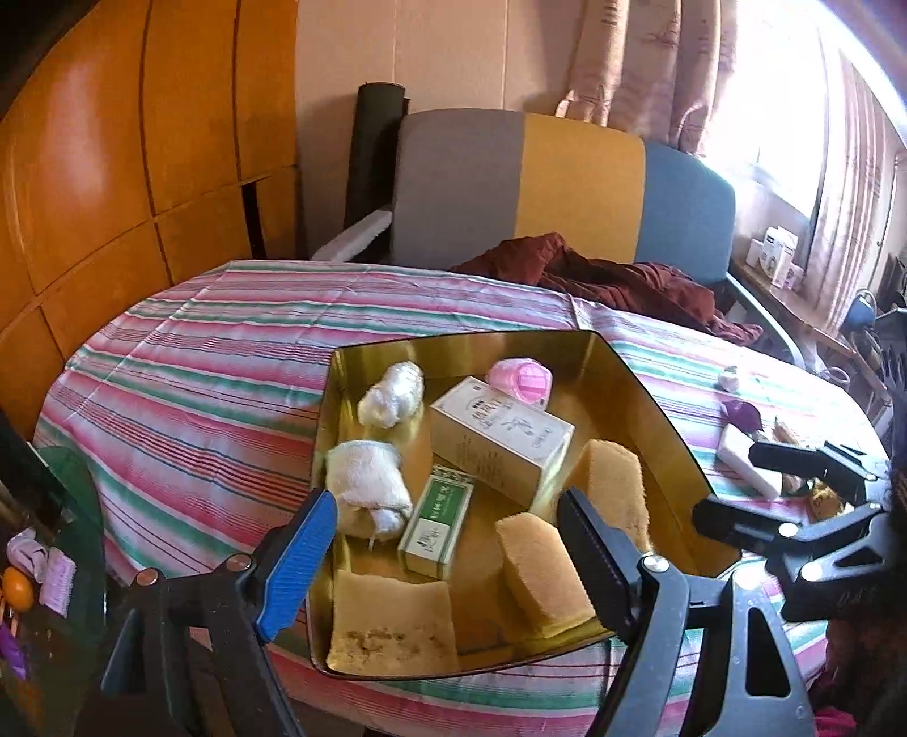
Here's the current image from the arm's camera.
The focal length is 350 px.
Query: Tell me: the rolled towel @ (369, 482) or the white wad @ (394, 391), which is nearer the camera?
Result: The rolled towel.
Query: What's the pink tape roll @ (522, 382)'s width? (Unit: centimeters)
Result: 3.4 centimeters.
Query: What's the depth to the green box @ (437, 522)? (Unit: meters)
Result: 0.206 meters.
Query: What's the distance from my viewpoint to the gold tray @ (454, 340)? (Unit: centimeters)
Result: 33.8 centimeters.
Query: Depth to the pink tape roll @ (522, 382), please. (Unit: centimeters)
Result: 27.2 centimeters.
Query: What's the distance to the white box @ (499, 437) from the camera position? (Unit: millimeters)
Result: 236 millimeters.
